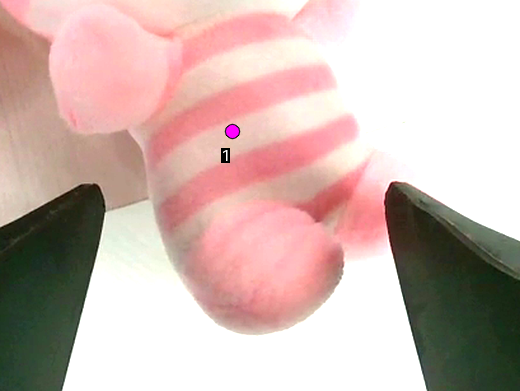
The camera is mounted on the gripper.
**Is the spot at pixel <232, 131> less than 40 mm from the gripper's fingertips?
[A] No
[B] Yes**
[B]

